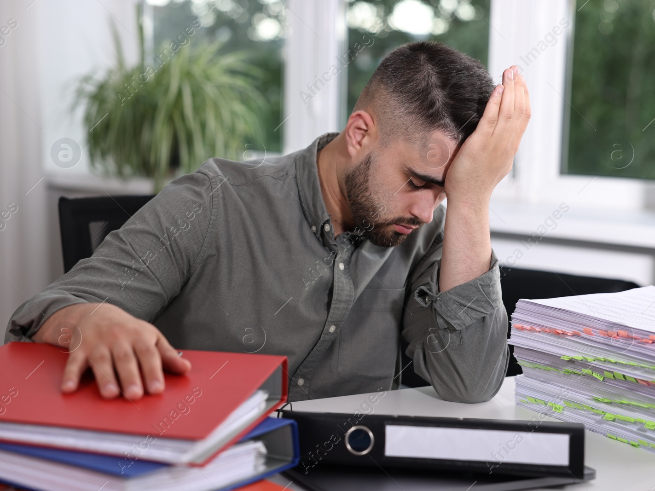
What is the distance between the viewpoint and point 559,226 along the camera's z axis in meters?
1.80

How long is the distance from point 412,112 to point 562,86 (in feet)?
3.45

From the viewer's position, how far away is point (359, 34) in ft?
8.06

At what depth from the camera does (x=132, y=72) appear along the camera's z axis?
2.75 m

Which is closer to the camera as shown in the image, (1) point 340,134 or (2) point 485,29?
(1) point 340,134

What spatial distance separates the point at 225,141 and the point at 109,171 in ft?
1.95

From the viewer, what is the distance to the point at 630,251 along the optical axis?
1.77 meters

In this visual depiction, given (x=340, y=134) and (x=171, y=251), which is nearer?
(x=171, y=251)

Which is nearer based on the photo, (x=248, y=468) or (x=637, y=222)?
(x=248, y=468)

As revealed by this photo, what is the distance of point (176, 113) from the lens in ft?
8.58

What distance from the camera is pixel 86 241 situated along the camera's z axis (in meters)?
1.48

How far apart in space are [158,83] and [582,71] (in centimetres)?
164

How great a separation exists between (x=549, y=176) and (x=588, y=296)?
3.90 ft

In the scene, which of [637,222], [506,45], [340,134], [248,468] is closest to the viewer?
[248,468]

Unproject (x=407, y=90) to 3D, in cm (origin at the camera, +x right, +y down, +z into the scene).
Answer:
(15, -30, 122)

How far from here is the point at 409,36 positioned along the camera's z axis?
230 cm

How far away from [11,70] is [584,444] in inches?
112

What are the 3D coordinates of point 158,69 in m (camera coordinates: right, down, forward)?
(-0.72, -0.75, 2.75)

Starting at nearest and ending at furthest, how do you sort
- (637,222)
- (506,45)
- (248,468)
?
(248,468) < (637,222) < (506,45)

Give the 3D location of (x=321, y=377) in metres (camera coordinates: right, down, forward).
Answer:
(-0.01, 0.26, 1.24)

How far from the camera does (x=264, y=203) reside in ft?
4.08

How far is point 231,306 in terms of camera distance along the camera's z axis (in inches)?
46.7

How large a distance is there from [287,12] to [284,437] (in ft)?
7.44
